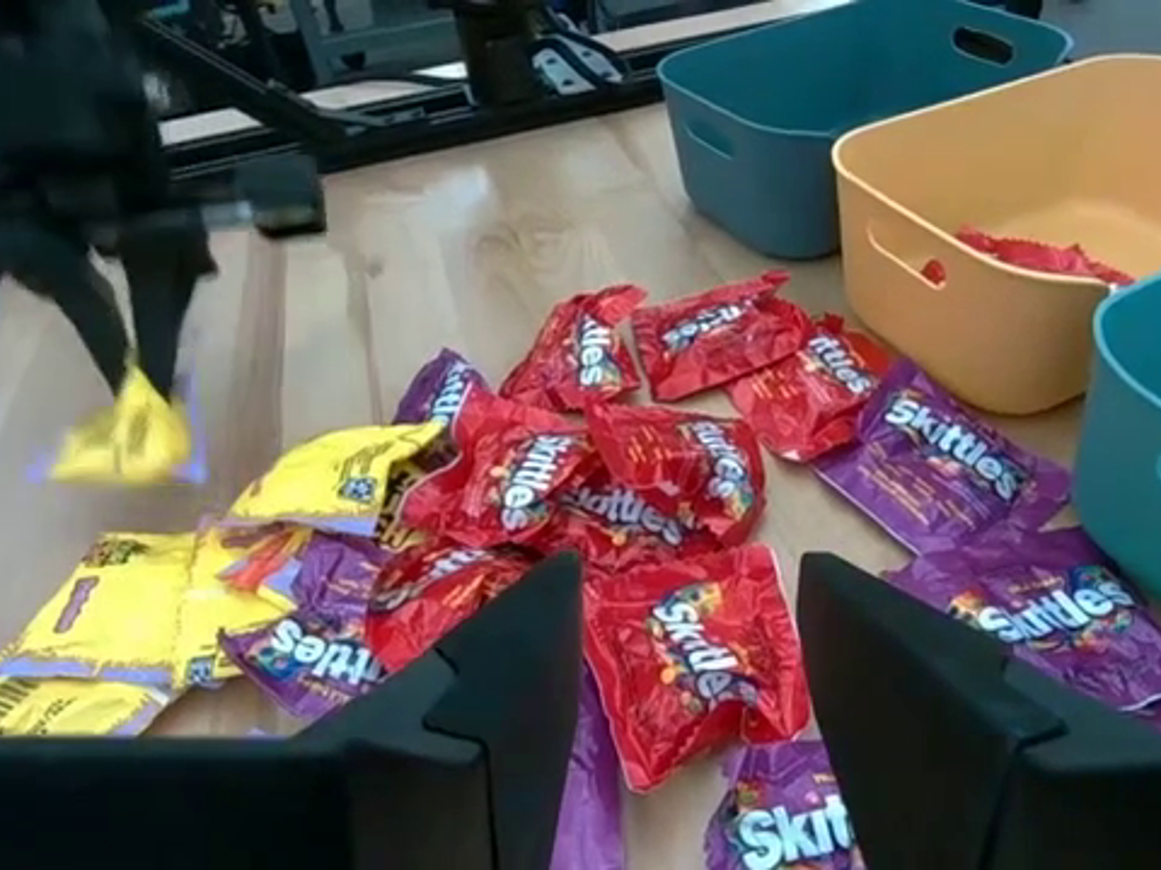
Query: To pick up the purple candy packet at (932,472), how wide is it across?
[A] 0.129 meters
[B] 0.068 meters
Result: [B]
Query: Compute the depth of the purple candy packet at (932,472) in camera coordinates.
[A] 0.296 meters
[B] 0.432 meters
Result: [A]
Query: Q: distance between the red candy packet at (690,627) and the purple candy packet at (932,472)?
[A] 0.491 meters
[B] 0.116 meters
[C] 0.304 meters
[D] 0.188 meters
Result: [B]
